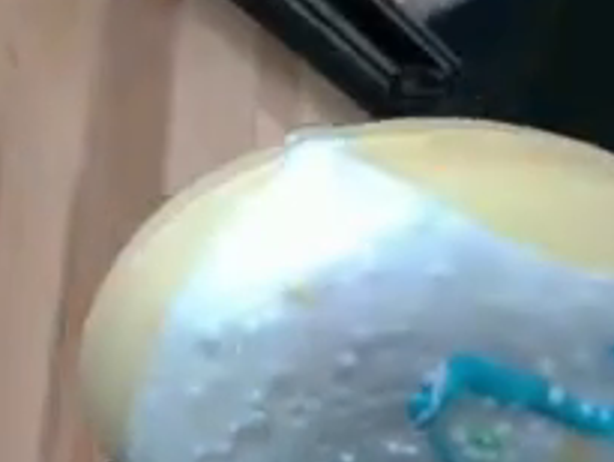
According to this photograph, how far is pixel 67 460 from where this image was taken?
31.7 centimetres

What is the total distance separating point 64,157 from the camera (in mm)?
364

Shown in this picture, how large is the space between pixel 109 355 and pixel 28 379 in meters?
0.247

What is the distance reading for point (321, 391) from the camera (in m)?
0.077

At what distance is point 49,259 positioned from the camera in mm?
341

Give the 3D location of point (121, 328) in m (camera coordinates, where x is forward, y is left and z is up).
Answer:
(0.082, 0.016, -0.008)

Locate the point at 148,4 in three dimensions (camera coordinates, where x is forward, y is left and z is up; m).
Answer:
(0.441, 0.073, 0.102)

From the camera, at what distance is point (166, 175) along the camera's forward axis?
412mm

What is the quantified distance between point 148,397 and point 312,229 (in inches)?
0.74

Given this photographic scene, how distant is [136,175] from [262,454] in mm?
329

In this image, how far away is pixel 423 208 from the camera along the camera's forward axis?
0.259 ft

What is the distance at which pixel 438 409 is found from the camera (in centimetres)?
7.9

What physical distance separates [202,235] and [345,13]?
0.496 metres

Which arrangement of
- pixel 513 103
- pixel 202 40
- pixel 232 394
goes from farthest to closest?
pixel 202 40
pixel 513 103
pixel 232 394

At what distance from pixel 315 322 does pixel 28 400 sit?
0.259 meters

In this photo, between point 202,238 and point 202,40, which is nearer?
point 202,238

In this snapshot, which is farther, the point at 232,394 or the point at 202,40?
the point at 202,40

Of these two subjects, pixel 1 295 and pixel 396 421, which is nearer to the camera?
pixel 396 421

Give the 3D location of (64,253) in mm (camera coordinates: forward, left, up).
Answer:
(347, 89, -8)

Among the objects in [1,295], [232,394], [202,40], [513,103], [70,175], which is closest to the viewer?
[232,394]

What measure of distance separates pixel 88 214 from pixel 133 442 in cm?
29.6

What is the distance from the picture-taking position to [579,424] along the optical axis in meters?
0.083

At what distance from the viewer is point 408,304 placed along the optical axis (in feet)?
0.253
